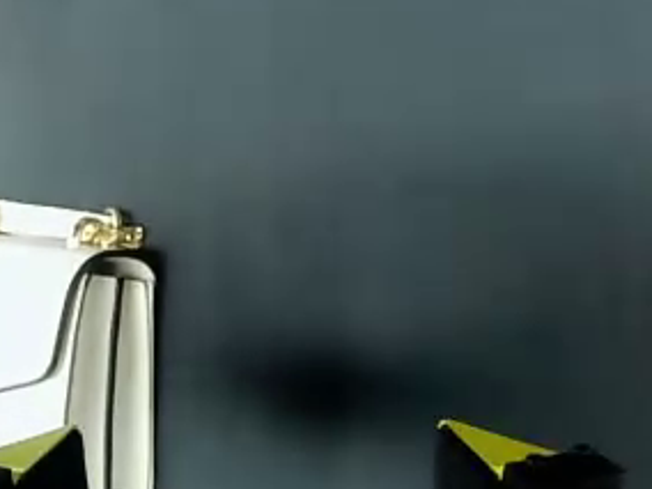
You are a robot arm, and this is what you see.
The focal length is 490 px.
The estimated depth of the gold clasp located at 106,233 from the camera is 21.5 centimeters.
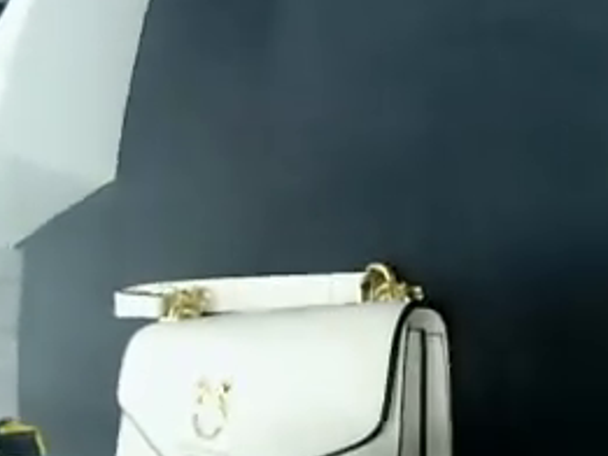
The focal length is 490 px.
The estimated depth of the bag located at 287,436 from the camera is 18.9 centimeters.
